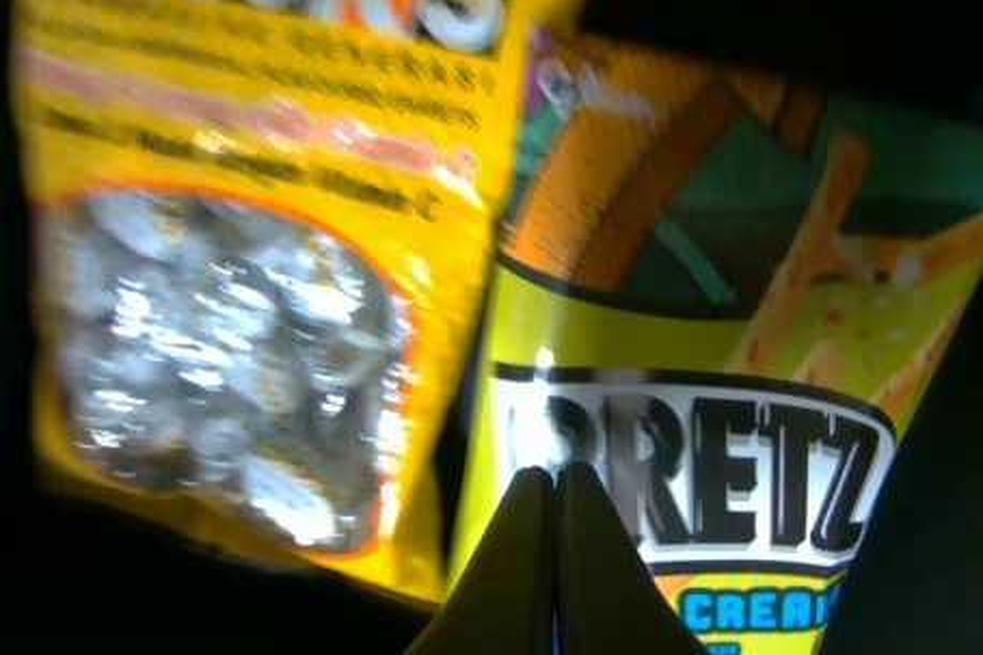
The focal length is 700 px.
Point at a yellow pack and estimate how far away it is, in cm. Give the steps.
Location: (755, 219)
Edges: (491, 297), (913, 408)
Apparent size = √((913 − 491)² + (408 − 297)²) = 436 px
Physical size ≈ 7.2 cm
Distance = focal length × physical size / apparent size = 700 × 7.2 / 436 = 11.6 cm
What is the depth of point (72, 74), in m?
0.128
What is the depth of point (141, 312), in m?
0.138
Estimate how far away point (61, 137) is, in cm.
13.1
